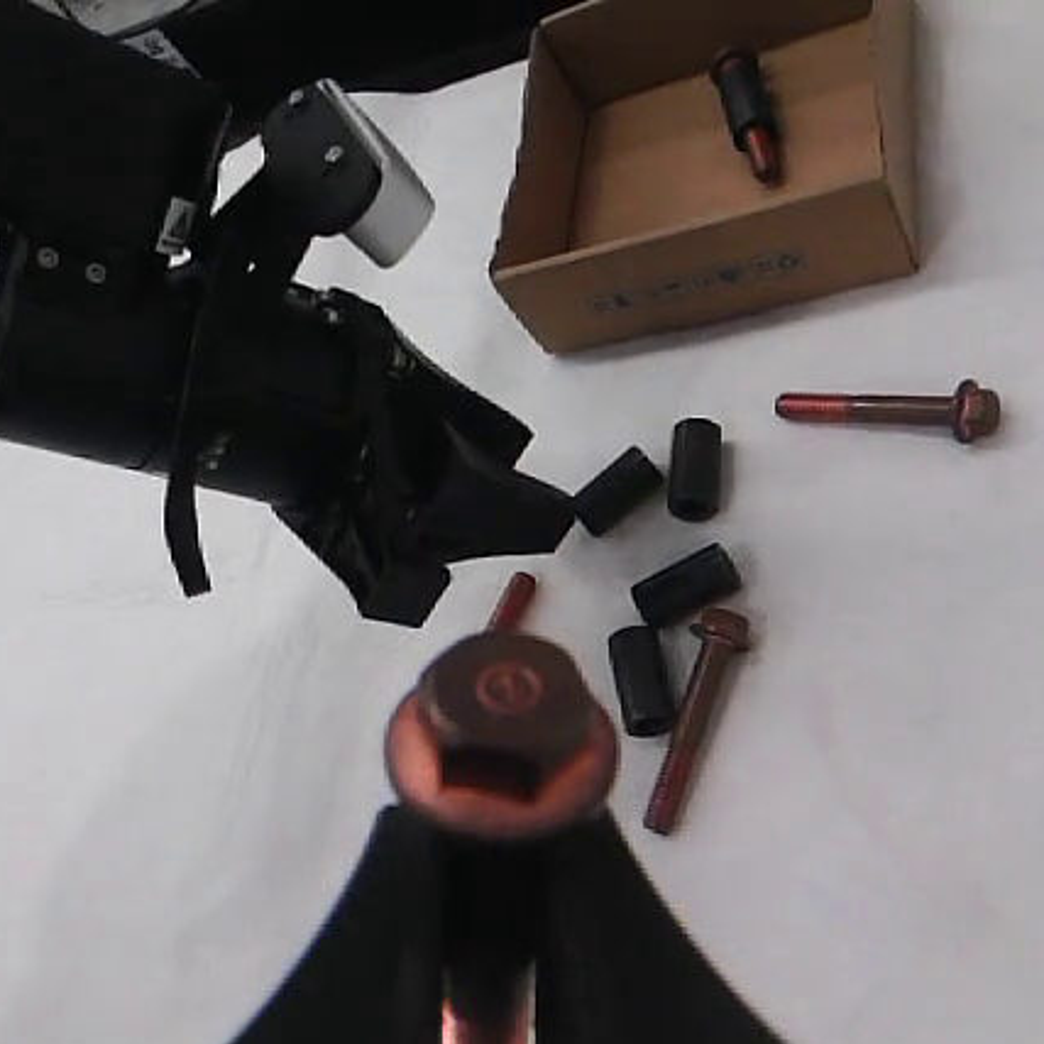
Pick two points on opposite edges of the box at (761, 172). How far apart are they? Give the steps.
Real size: about 16.3 cm
Edges: (515, 177), (913, 169)
Apparent size = sqrt((913 - 515)^2 + (177 - 169)^2) = 398 px
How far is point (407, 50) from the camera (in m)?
0.73
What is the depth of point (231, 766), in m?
0.49
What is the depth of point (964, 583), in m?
0.38
